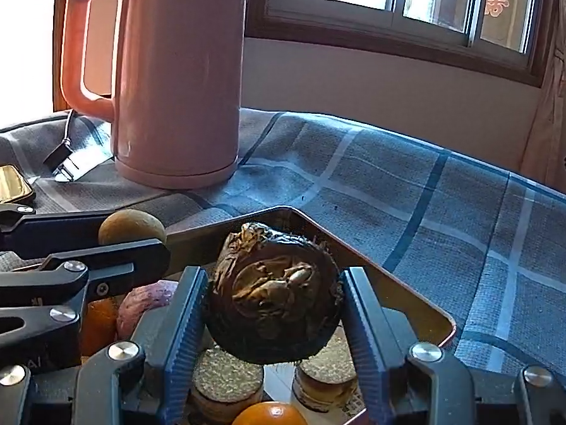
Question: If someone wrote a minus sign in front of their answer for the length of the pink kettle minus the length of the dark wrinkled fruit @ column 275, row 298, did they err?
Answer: yes

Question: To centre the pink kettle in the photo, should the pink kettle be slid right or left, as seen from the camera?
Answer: right

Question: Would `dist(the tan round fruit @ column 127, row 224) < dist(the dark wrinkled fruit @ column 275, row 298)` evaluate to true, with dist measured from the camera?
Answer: no

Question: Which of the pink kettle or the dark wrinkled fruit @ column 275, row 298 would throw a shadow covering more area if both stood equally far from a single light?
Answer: the pink kettle

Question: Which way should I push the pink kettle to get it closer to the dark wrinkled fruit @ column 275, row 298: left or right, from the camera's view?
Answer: right

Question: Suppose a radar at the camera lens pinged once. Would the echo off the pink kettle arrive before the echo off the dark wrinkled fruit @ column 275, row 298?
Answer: no

